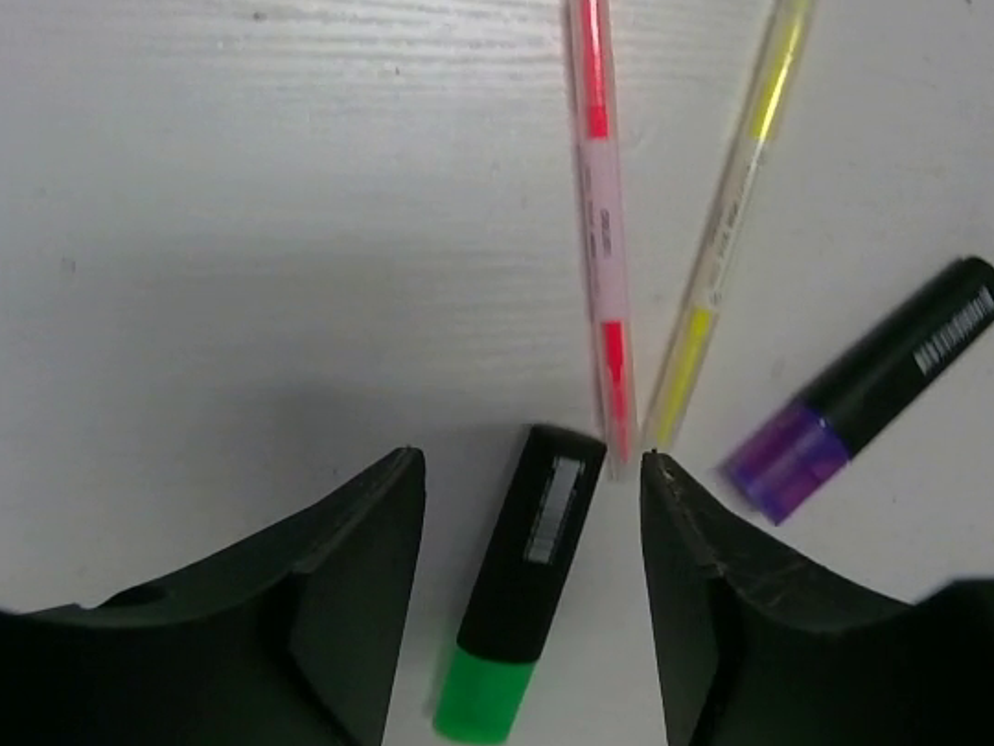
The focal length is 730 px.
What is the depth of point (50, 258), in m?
0.171
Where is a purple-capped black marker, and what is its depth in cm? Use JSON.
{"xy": [849, 406], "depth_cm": 22.1}
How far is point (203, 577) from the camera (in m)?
0.083
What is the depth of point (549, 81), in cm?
18.5
